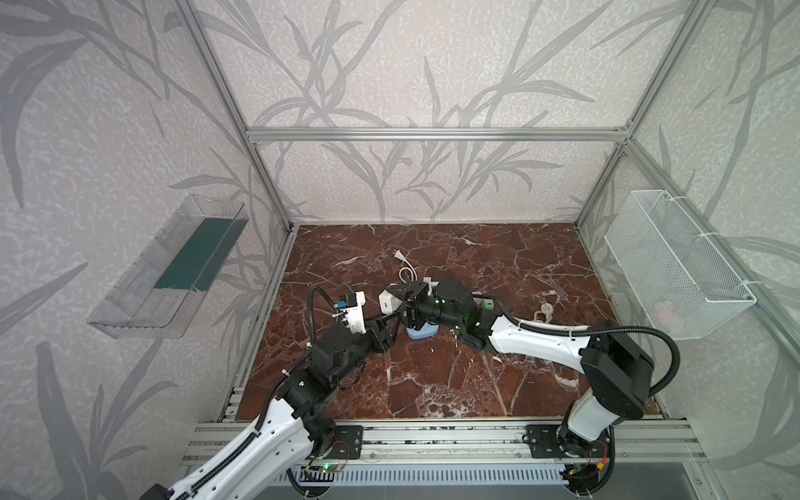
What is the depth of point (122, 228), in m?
0.59
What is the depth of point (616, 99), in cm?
91.1
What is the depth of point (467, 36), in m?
0.79
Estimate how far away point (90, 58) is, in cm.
53.2
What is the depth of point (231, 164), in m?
0.93
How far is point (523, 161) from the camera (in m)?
1.07
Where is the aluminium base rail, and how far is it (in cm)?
(391, 442), 76.7 cm
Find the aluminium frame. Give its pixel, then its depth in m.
(500, 442), 0.768 m
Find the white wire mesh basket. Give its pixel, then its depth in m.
(696, 298), 0.615 m
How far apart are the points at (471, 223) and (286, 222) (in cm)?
75.2
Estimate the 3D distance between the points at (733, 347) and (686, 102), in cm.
60.6
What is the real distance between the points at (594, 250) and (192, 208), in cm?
133.5
